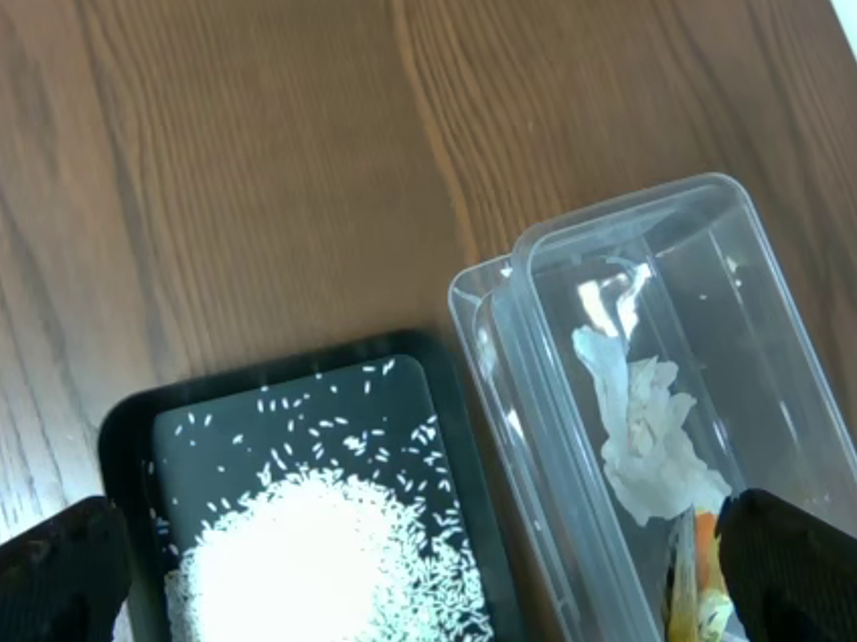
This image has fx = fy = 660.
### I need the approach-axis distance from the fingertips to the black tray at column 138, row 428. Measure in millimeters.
223 mm.

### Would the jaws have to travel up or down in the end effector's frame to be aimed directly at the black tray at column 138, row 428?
Down.

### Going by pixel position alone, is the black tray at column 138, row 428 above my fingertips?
Yes.

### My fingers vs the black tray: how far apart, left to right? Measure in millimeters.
156 mm left.

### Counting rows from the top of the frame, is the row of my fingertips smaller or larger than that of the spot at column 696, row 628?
Smaller.

